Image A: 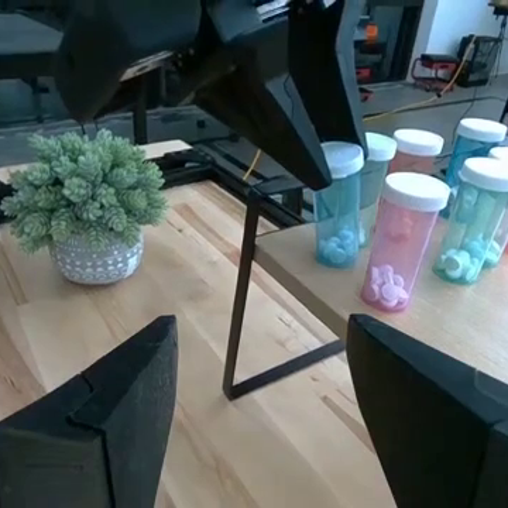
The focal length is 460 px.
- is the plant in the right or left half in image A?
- left
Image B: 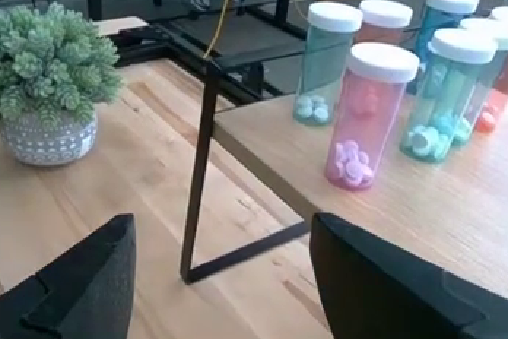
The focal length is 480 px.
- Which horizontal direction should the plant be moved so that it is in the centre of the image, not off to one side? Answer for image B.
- right
